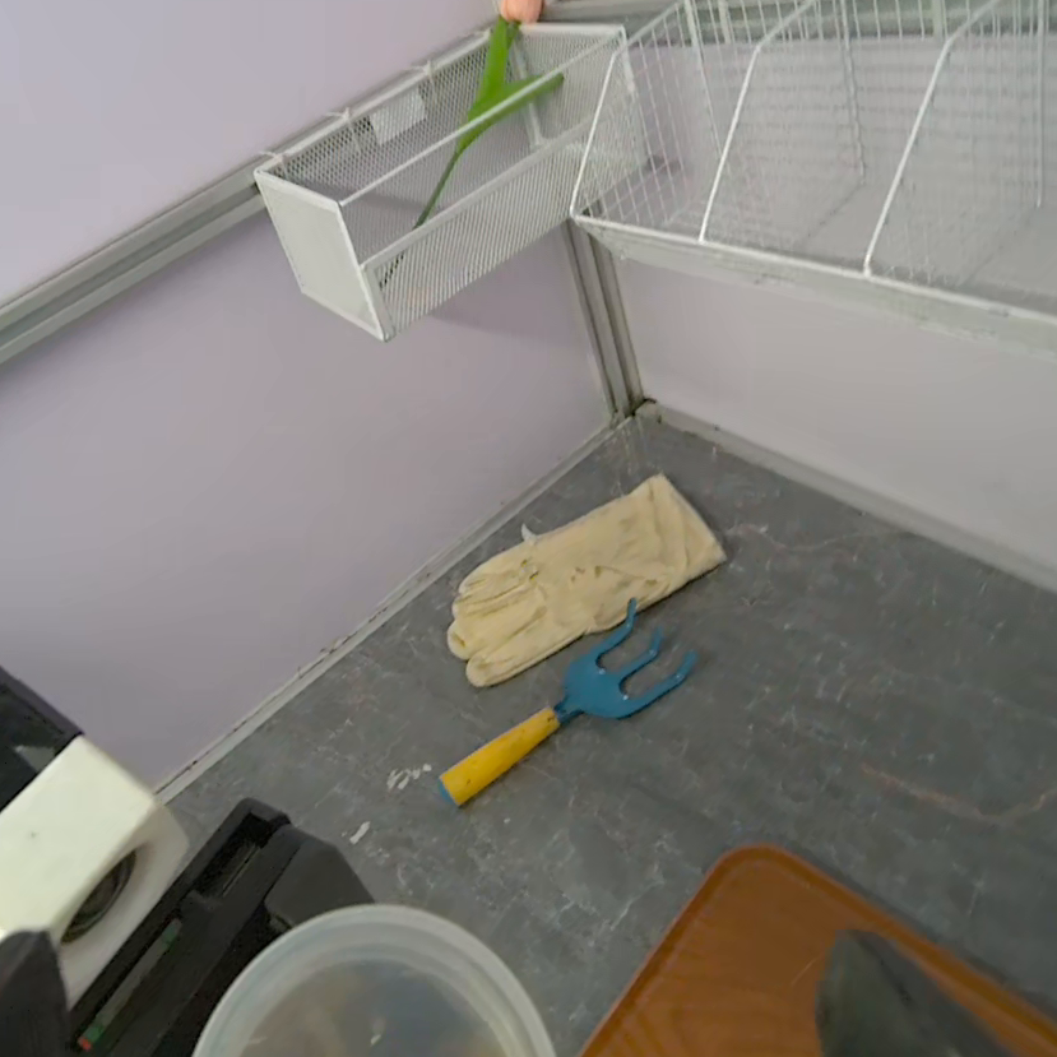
Quick one: depth of the cream glove, in m?
0.765
Longest visible extent of the cream glove, in m?
0.245
